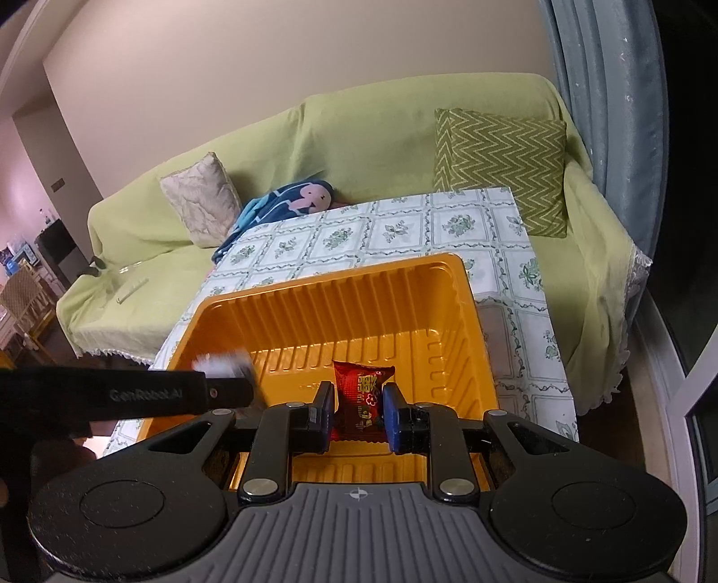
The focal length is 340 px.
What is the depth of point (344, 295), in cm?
30.9
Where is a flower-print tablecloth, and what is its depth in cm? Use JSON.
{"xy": [449, 224], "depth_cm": 43.9}
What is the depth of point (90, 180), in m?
2.08
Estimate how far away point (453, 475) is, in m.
0.06
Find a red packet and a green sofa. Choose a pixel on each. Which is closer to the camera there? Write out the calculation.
Red packet: pixel (361, 395), depth: about 13.6 cm
Green sofa: pixel (359, 135), depth: about 105.7 cm
Comparison: 13.6 < 105.7
Closer: red packet
